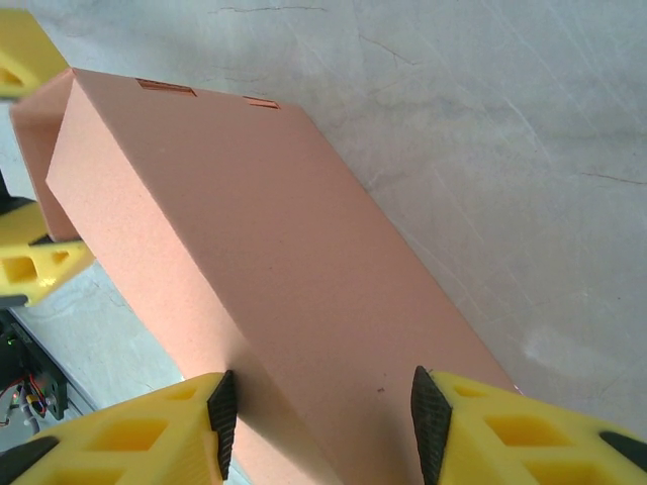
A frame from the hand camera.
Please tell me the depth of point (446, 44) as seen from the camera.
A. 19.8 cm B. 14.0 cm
B
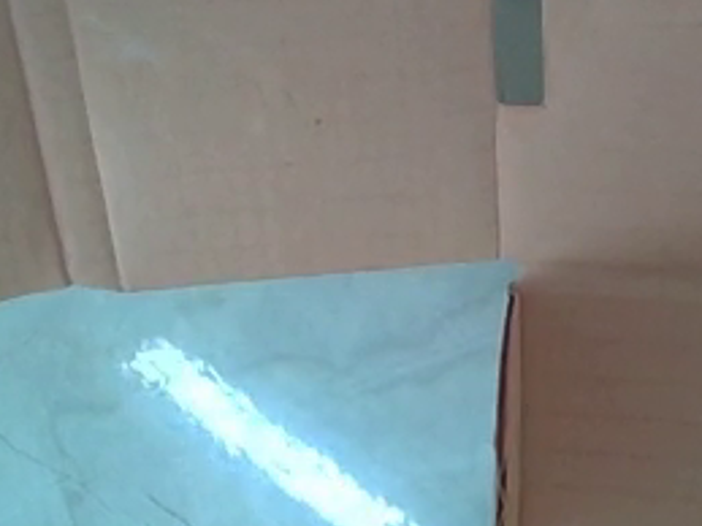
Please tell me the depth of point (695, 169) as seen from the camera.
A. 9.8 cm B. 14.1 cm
A
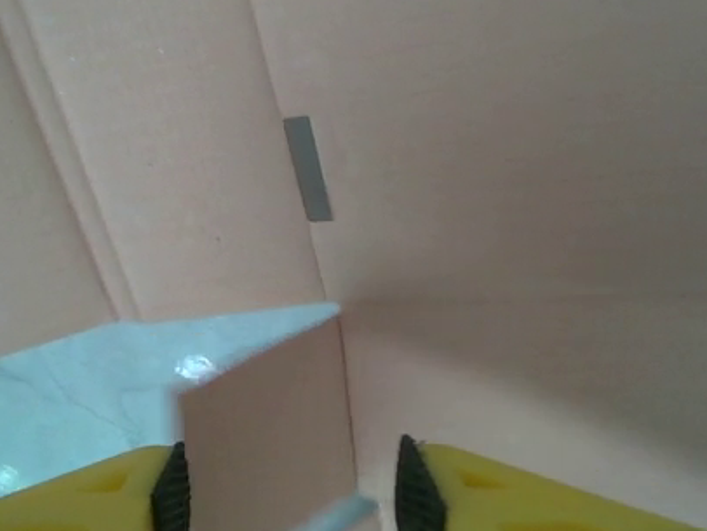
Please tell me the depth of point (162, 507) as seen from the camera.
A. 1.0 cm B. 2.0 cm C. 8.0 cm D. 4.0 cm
C
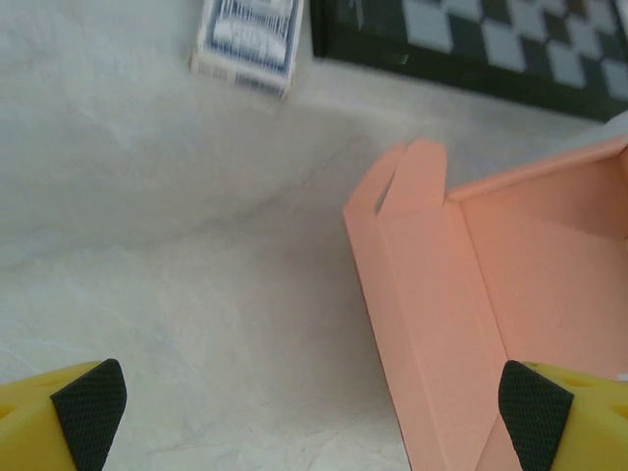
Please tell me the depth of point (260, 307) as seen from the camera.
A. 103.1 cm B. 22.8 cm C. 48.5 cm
B
